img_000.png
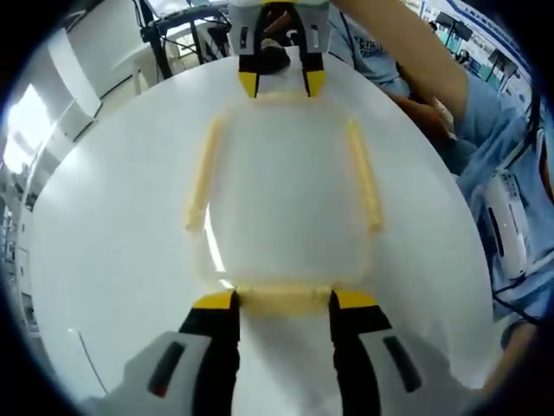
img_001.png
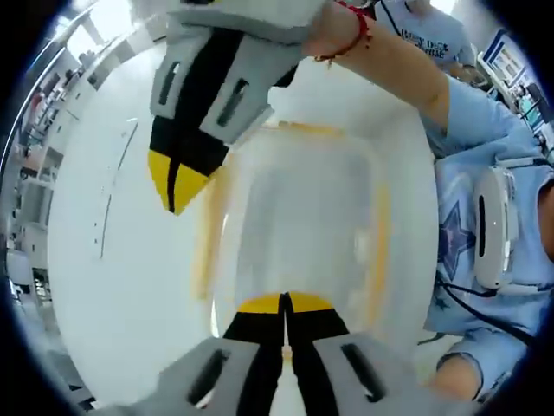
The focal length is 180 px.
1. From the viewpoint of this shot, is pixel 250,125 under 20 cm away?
Yes
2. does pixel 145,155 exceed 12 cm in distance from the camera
Yes
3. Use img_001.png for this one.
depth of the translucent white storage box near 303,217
Roughly 20.3 cm.
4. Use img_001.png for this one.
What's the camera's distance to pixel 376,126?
About 22.7 cm.
